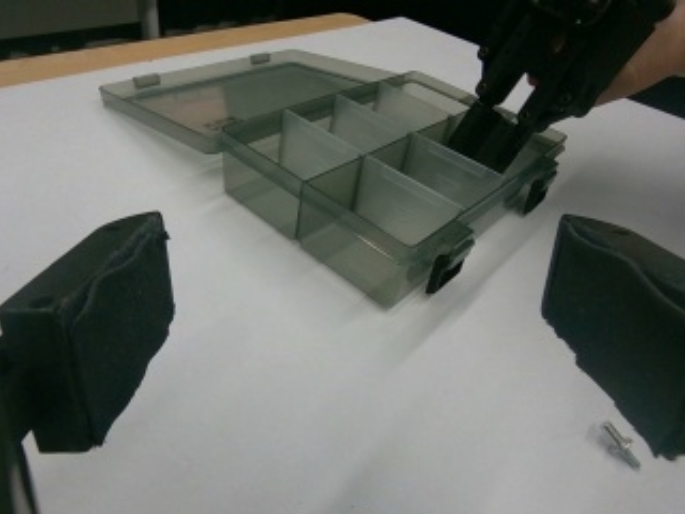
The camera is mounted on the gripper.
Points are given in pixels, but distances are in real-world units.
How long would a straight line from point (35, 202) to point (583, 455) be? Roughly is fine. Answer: ~29 centimetres
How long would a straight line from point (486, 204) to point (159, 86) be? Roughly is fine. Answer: ~27 centimetres
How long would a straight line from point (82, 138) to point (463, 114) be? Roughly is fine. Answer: ~25 centimetres
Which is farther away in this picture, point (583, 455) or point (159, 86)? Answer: I'd go with point (159, 86).
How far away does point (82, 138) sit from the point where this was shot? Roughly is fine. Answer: Close to 30 centimetres.
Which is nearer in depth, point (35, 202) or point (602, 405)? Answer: Pretty sure it's point (602, 405).
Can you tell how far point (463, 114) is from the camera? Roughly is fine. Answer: 32 centimetres or so.
